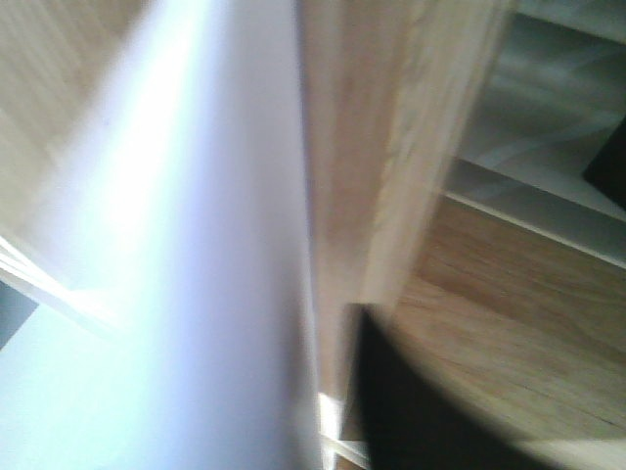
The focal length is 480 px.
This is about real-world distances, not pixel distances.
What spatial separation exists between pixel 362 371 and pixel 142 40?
0.136 m

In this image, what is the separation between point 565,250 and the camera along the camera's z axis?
0.532 metres

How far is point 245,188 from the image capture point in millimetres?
84

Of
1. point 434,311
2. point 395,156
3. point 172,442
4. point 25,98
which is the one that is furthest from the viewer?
point 434,311

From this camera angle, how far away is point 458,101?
0.497 feet

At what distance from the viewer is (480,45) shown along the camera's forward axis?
0.463 ft

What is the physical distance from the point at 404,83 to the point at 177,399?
6.0 cm

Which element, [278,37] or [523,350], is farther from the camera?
[523,350]

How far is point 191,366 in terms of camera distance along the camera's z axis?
88 mm

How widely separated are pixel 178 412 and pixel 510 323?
477 millimetres

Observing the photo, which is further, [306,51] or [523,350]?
[523,350]

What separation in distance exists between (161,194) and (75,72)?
363 mm

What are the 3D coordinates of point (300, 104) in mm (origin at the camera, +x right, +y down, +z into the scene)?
(-2, -18, 78)

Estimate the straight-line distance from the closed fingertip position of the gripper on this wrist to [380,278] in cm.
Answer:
3.9

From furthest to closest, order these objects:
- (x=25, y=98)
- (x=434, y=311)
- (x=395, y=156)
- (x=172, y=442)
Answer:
1. (x=434, y=311)
2. (x=25, y=98)
3. (x=395, y=156)
4. (x=172, y=442)

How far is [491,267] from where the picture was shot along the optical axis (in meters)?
0.525

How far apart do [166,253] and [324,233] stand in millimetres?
41

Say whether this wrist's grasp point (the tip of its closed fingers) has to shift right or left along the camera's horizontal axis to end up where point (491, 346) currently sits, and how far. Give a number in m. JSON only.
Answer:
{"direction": "right", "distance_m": 0.173}

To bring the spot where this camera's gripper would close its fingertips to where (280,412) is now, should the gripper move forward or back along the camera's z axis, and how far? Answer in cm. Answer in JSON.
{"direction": "back", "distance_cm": 4.0}

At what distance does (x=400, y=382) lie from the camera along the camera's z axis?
0.341 feet

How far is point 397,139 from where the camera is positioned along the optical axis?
8.3 centimetres

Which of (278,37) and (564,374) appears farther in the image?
(564,374)

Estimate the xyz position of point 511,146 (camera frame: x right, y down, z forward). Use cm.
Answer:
(22.9, -8.3, 57.2)

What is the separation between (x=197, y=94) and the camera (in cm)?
12.4

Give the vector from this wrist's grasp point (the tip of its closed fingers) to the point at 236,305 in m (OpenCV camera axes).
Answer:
(-0.037, 0.012, 0.111)

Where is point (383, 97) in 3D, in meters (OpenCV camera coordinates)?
(0.010, -0.018, 0.073)
